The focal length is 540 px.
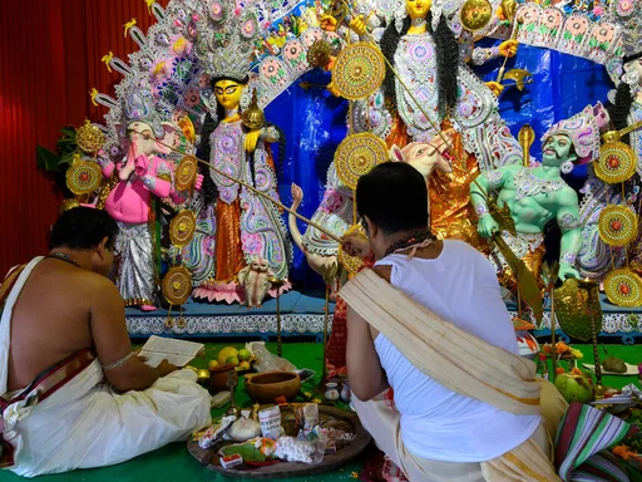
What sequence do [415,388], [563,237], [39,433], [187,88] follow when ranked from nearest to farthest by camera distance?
1. [415,388]
2. [39,433]
3. [563,237]
4. [187,88]

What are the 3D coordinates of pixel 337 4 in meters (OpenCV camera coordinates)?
(0.18, -2.46, 5.60)

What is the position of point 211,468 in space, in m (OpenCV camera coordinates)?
(-0.43, 0.89, 2.10)

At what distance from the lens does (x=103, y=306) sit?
85.3 inches

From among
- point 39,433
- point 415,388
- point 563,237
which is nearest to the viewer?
point 415,388

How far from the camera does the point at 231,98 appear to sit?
17.9 feet

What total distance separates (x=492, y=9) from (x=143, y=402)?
4588mm

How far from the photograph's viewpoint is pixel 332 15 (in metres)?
5.65

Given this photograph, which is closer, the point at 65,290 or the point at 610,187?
the point at 65,290

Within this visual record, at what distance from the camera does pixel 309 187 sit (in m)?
5.99

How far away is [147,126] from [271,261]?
1838mm

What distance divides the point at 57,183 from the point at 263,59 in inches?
113

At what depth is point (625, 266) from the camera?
15.6 feet

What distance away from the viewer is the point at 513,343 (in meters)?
1.62

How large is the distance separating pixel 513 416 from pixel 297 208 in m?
4.46

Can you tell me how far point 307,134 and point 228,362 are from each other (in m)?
3.24

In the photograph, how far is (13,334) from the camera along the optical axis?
6.88ft

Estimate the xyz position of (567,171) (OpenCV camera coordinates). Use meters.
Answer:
(2.14, -0.60, 4.67)

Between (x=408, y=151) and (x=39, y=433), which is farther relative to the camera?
(x=408, y=151)

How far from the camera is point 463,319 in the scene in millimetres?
1562

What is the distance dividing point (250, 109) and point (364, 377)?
13.8ft

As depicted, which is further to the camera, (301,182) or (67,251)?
(301,182)

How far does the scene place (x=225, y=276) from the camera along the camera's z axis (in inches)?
216
